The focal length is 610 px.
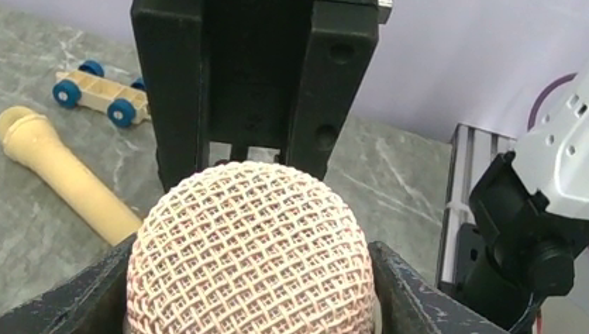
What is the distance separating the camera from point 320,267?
10.3 centimetres

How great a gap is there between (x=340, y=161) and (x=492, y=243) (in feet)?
0.795

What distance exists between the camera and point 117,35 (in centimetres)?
81.8

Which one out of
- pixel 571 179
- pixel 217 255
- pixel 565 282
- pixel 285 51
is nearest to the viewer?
pixel 217 255

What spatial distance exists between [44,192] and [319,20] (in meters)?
0.437

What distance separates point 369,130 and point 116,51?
32.6cm

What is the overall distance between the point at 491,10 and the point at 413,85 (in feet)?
0.415

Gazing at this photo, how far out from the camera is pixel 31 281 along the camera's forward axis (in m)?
0.472

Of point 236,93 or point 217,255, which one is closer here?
point 217,255

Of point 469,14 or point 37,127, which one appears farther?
point 469,14

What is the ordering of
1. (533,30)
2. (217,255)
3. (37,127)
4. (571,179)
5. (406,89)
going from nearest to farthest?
1. (217,255)
2. (571,179)
3. (37,127)
4. (533,30)
5. (406,89)

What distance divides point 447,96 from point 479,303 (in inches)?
12.72

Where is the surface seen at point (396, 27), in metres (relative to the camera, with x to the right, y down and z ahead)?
(0.119, -0.162, 0.711)

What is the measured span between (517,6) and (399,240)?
11.48 inches

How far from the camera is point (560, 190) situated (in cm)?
40.5

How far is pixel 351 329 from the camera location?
0.102m

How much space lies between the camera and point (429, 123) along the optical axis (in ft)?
2.530

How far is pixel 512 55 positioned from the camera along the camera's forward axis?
0.696 m

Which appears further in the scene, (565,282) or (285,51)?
(565,282)

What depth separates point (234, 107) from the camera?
22.8 cm

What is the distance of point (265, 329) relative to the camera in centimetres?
9.7

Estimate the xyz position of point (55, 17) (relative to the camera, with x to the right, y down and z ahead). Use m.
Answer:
(-0.325, -0.203, 0.826)

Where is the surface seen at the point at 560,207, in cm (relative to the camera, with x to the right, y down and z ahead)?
(17.8, 2.8, 40.8)
